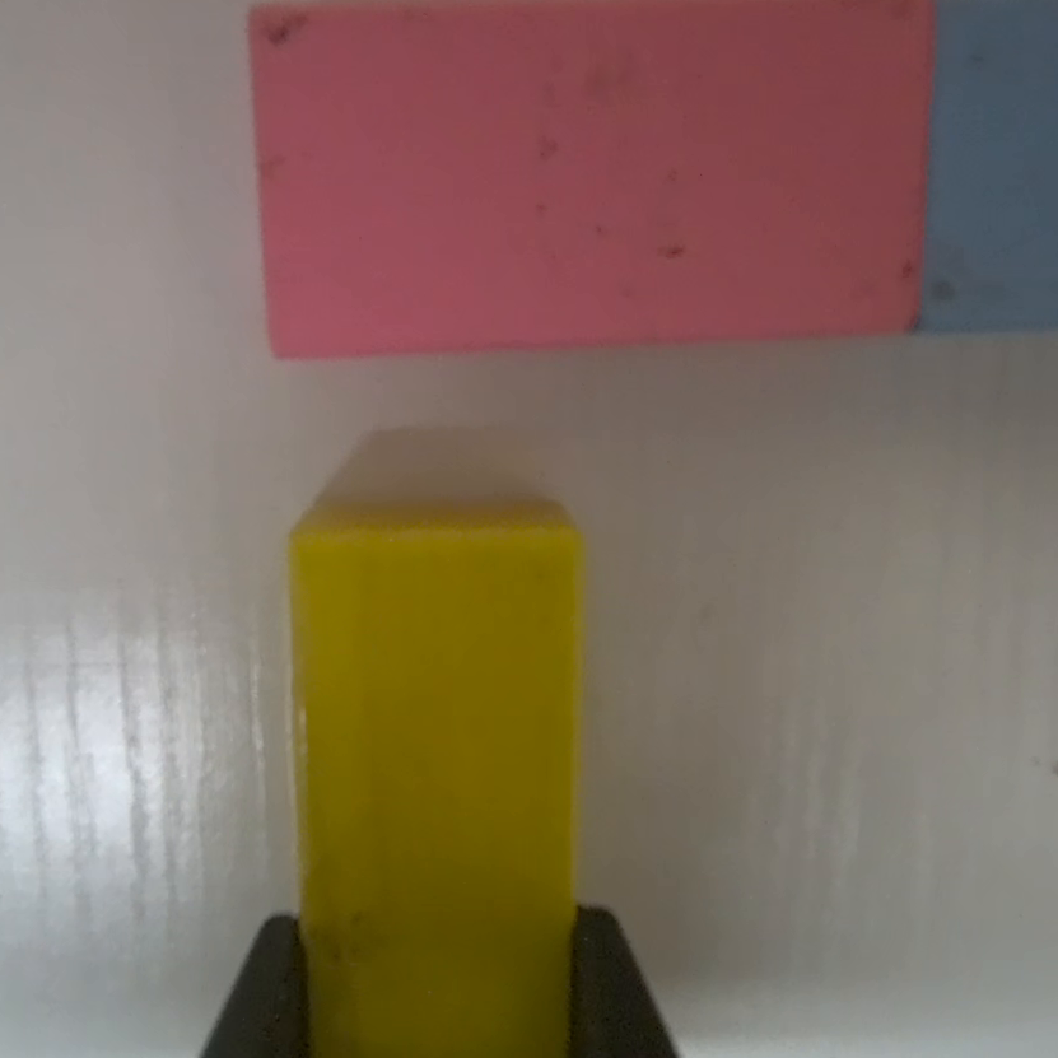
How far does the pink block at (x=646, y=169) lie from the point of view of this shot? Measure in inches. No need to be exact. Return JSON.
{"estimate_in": 3}

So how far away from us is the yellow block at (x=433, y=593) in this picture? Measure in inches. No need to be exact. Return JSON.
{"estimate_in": 3}

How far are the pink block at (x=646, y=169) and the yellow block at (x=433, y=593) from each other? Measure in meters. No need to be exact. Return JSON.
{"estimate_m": 0.04}

